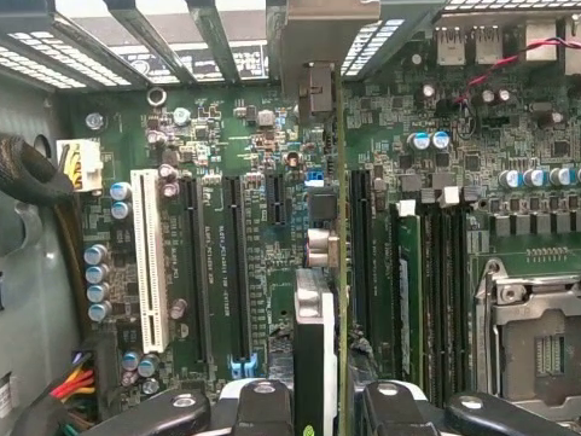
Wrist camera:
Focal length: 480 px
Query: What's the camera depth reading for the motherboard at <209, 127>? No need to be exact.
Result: approx. 0.23 metres
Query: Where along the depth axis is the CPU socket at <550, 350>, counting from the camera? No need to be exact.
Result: approx. 0.24 metres
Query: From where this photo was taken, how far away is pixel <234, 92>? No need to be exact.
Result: approx. 0.23 metres
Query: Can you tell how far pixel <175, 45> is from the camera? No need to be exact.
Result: approx. 0.16 metres
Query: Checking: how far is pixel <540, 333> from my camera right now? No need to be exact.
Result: approx. 0.24 metres
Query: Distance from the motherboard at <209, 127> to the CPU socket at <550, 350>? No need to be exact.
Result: approx. 0.21 metres
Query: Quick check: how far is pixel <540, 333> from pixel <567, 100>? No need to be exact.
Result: approx. 0.12 metres
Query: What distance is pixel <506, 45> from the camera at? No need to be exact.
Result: approx. 0.22 metres
